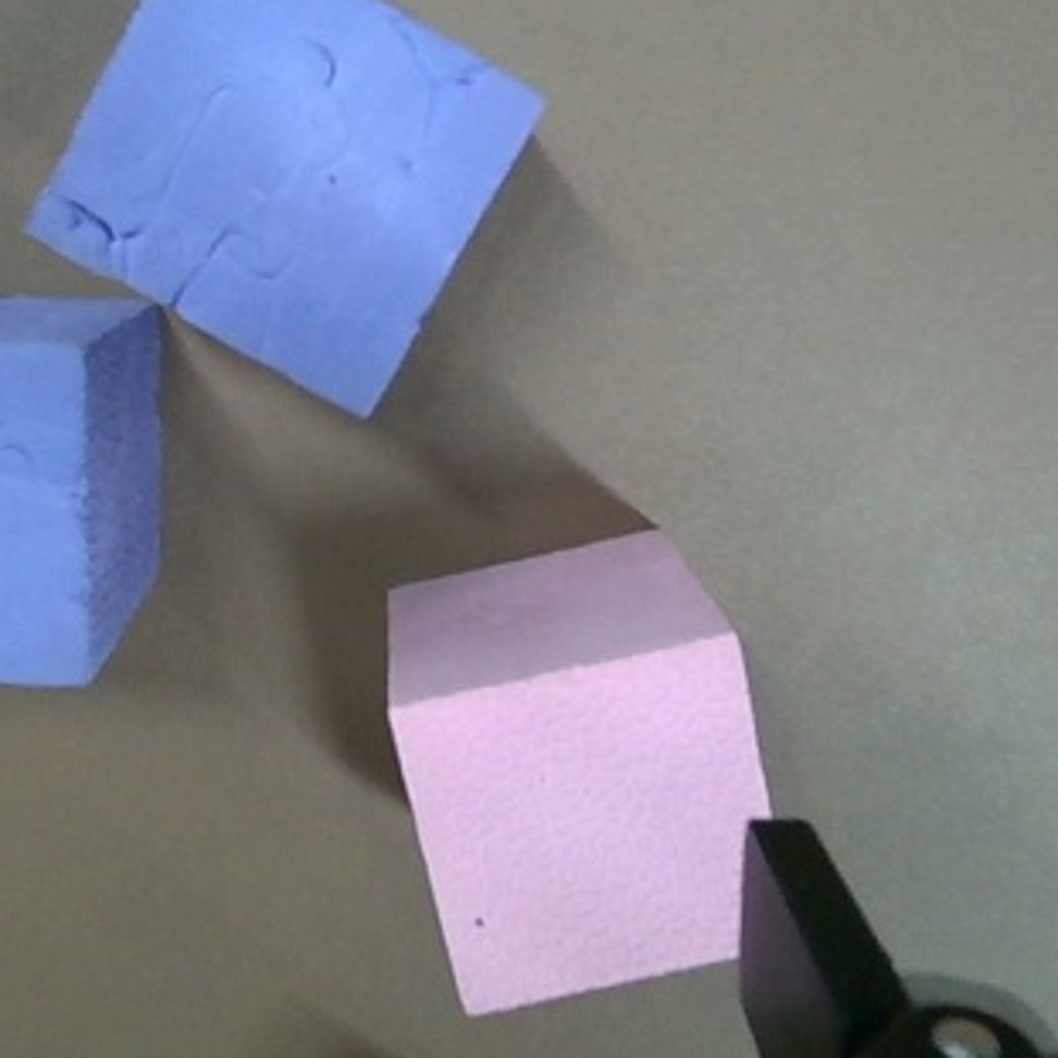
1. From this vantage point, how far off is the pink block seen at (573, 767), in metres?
0.220 m
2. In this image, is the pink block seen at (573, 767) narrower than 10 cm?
yes
